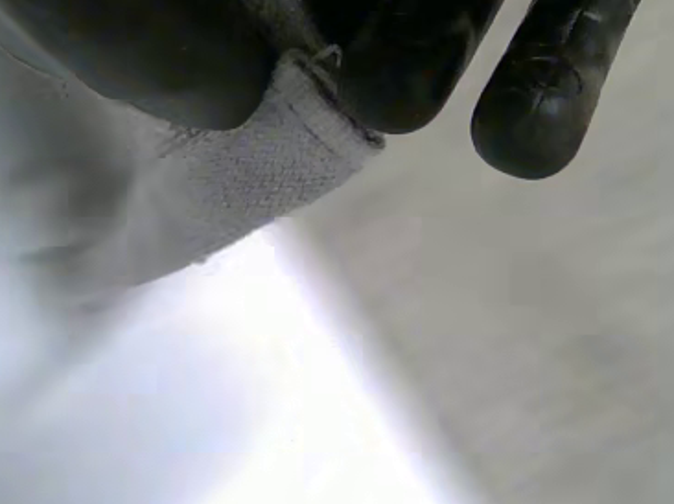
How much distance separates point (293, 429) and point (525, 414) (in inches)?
7.00

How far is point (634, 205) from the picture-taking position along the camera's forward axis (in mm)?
514

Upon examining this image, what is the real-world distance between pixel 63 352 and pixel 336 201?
0.264 metres

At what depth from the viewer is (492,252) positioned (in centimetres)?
55.9

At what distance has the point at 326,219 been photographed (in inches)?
24.00

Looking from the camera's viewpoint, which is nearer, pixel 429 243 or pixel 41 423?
pixel 41 423

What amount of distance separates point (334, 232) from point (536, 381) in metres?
0.194

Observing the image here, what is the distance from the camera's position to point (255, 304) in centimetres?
57.5

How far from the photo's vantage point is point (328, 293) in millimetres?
620

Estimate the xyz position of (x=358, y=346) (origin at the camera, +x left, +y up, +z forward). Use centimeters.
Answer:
(-1.7, -7.8, 61.6)

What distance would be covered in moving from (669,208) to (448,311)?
176mm

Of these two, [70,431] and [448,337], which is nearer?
[70,431]

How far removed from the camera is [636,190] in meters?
0.511

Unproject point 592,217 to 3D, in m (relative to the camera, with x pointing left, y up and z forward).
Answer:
(-0.181, 0.025, 0.526)

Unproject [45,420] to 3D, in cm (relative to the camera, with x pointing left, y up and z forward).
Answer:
(15.6, -9.0, 38.8)

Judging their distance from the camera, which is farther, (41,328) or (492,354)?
(492,354)

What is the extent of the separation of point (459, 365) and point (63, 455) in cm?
31.2

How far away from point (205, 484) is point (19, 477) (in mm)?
113

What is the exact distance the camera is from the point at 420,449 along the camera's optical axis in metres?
0.608

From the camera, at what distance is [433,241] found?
0.576 m

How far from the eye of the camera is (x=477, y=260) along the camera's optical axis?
565mm
